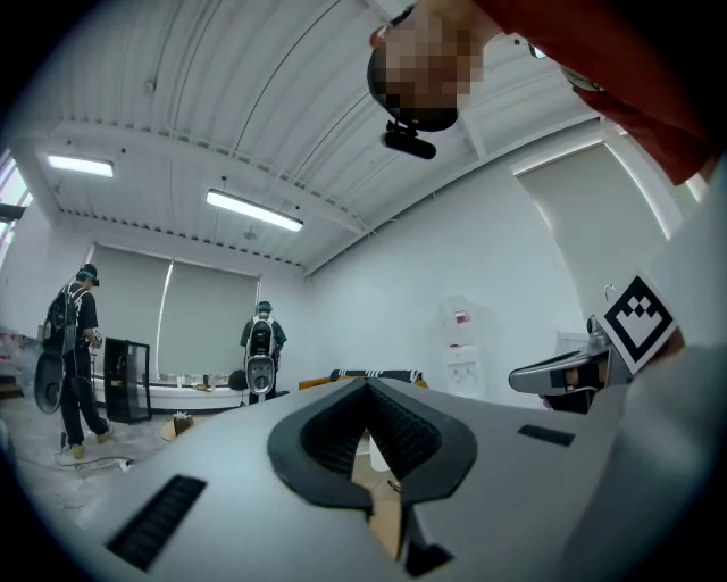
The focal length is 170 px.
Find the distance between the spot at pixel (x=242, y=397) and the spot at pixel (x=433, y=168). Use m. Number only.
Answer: 4.41
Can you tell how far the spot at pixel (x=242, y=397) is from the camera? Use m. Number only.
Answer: 2.28
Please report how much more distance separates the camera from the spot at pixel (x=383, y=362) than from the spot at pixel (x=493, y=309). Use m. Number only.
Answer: 0.79
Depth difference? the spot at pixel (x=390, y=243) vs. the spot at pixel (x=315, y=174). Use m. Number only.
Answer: 0.66
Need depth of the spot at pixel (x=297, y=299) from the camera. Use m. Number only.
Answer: 3.62
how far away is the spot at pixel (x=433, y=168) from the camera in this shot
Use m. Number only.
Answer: 1.77
